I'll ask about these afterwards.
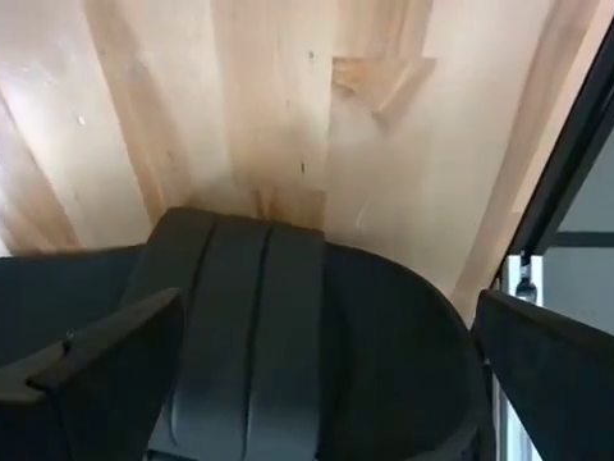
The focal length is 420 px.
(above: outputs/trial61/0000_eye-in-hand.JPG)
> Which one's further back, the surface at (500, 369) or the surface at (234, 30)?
the surface at (234, 30)
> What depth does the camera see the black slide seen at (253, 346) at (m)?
0.151 m
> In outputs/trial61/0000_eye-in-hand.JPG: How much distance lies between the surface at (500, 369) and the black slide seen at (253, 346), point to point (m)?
0.085 m
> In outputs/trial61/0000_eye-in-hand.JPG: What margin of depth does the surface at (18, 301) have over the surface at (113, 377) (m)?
0.129 m
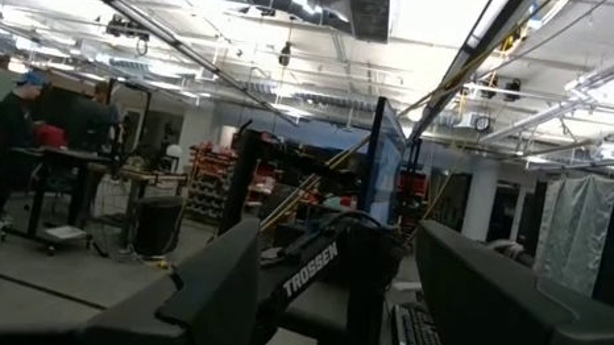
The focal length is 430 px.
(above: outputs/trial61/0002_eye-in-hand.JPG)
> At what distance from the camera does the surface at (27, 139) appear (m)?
3.615 m
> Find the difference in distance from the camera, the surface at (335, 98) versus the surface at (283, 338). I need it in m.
2.279 m
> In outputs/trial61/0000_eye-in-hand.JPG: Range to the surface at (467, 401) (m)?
0.157 m
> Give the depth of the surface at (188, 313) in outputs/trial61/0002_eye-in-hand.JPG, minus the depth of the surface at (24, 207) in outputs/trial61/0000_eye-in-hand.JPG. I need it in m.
-0.144 m
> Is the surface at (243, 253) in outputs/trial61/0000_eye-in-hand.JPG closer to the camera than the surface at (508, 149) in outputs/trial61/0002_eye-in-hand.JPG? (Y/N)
Y
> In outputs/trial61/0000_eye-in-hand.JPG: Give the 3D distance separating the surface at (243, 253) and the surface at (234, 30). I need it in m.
0.086 m
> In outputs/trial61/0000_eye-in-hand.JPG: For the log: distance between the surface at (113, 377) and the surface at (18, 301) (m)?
0.170 m
